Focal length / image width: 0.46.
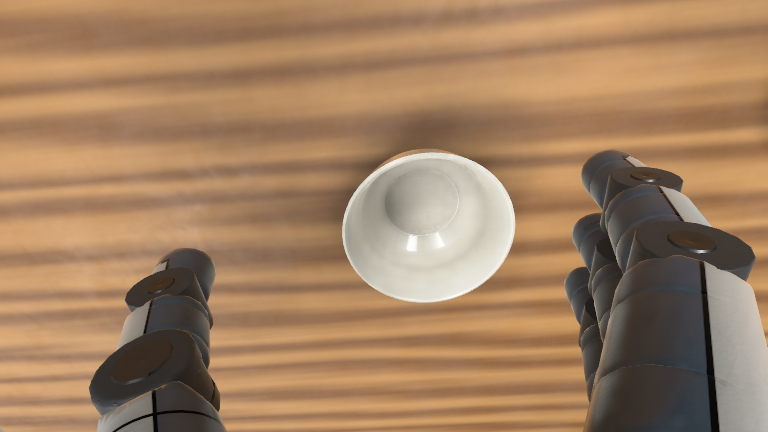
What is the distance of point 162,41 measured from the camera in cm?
25.4

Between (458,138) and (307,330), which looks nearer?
(458,138)

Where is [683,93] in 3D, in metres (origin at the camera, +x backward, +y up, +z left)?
(-0.269, 0.090, -0.220)

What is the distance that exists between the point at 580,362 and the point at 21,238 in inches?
22.05

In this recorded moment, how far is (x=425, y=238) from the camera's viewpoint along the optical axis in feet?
1.034

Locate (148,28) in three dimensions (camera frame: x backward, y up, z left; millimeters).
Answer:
(-250, 128, 161)

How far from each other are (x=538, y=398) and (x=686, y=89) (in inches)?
13.58

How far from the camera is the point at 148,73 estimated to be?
0.863 feet

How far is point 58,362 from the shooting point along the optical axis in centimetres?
39.8

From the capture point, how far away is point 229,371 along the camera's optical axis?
15.92 inches

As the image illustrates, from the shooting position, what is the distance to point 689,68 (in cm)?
26.1

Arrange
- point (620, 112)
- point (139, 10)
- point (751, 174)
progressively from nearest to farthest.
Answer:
point (139, 10) < point (620, 112) < point (751, 174)

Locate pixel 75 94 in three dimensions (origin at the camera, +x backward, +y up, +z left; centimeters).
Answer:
(-27.0, 9.0, 22.8)

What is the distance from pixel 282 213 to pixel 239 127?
0.255 feet

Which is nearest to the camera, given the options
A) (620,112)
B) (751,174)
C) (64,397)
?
(620,112)

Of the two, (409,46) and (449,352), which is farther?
(449,352)

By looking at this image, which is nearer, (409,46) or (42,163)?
(409,46)

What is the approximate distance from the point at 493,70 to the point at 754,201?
0.841ft

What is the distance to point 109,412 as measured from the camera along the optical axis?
74 mm

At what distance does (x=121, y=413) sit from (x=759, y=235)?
0.460 m

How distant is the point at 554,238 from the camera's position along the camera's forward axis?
32.5cm

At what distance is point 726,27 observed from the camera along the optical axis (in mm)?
249

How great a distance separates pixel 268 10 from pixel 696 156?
342 millimetres
